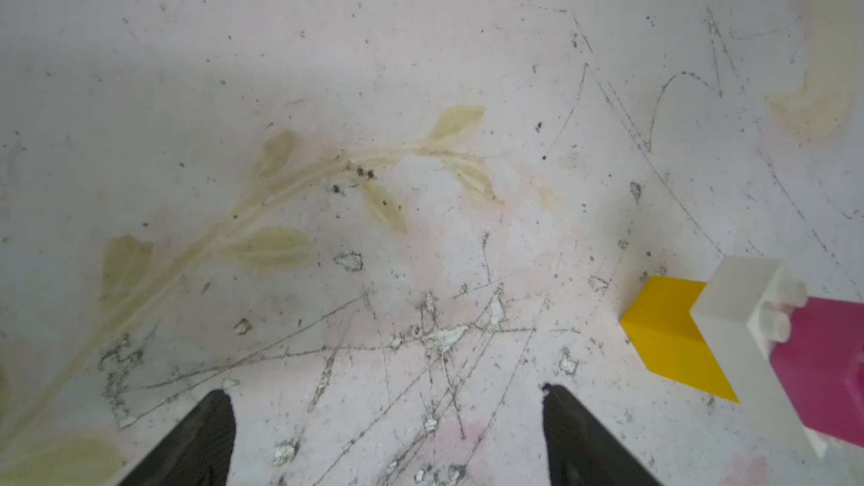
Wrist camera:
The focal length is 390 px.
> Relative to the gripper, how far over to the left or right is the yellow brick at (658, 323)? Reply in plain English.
Just about 12.0 cm to the right.
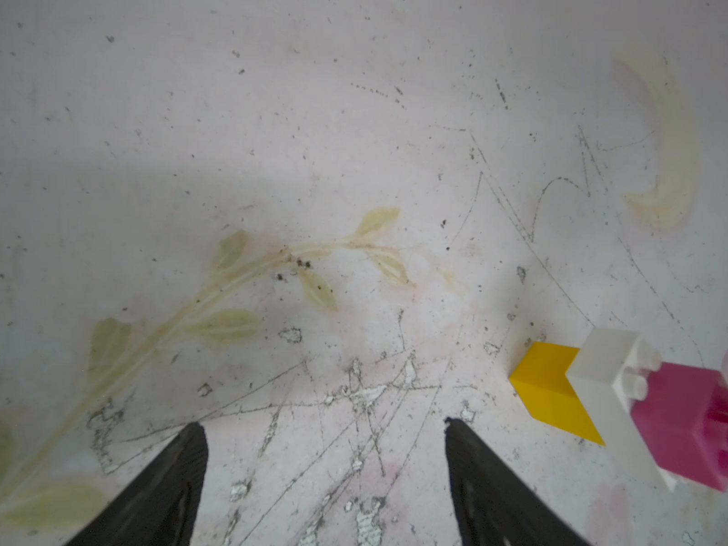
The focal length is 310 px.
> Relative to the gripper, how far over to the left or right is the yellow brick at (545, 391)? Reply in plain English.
Just about 12.0 cm to the right.
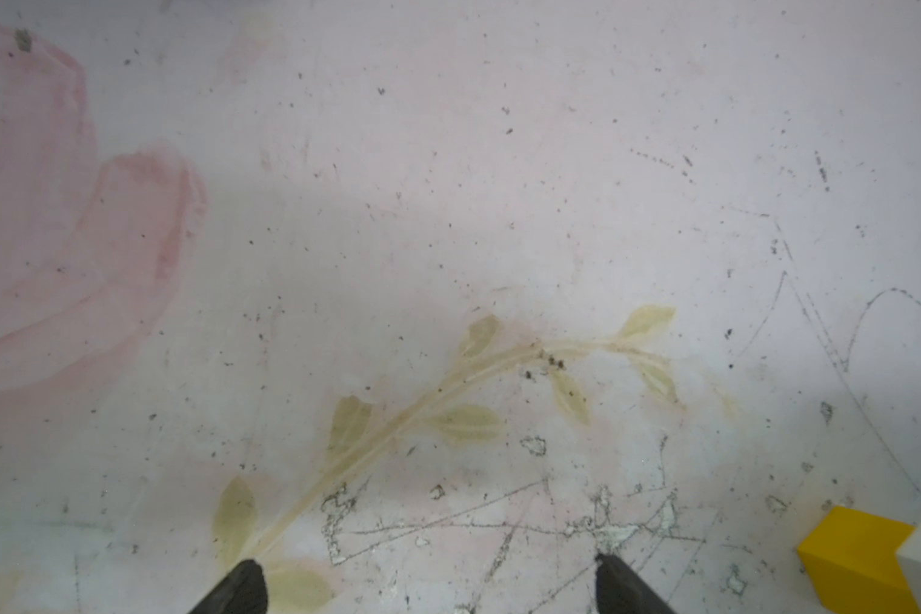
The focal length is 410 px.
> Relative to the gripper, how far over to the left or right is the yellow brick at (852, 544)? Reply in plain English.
Just about 17.9 cm to the right.
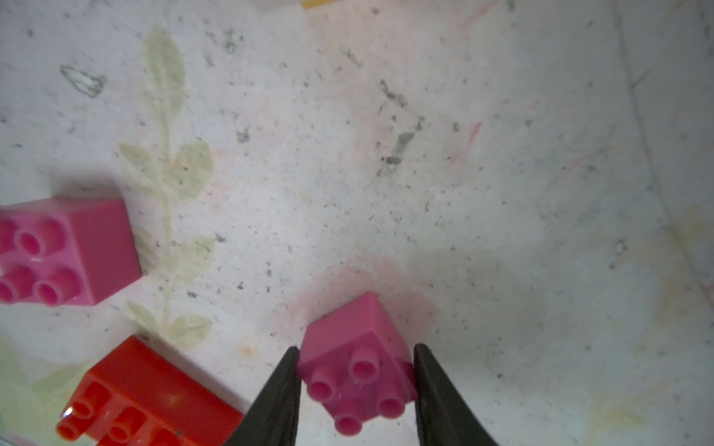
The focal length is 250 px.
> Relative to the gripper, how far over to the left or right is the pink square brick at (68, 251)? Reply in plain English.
Just about 9.3 cm to the left.
